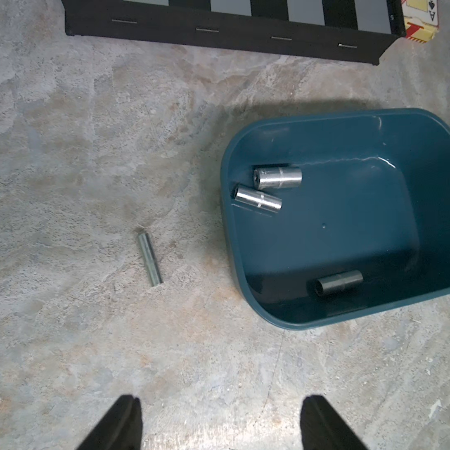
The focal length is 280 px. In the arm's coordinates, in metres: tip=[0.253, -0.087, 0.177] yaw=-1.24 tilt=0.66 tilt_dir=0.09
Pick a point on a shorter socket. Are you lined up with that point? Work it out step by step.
Shorter socket: pixel (332, 284)
Where the gripper would land if lowered straight down: (188, 339)
Gap right in the picture ≈ 0.141 m
Gap up in the picture ≈ 0.049 m
Picture right, in the arm's axes = (cos(yaw), sin(yaw)) = (cos(-1.24), sin(-1.24)) = (0.325, -0.946)
Picture up, in the arm's axes = (-sin(yaw), cos(yaw)) = (0.946, 0.325)
Move = gap right × picture right + gap up × picture up = 0.141 × (0.325, -0.946) + 0.049 × (0.946, 0.325) = (0.092, -0.117) m
Goal = tip + move = (0.253, -0.087) + (0.092, -0.117) = (0.345, -0.204) m
Distance to move = √(0.092² + (-0.117)²) = 0.149 m
Lined up (within 0.02 m)? 0.149 ≥ 0.02, so no
